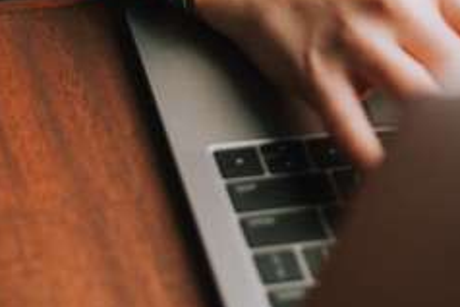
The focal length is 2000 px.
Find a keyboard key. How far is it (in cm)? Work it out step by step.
Pixel: (281, 192)
Edges: (229, 195), (331, 188)
Apparent span = √((331 - 229)² + (195 - 188)²) = 102 px
Physical span ≈ 3.8 cm
Distance from the camera = focal length · physical span / apparent span = 2000 · 3.8 / 102 = 74.5 cm
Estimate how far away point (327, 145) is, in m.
0.770
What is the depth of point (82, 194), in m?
0.743
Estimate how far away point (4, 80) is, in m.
0.778
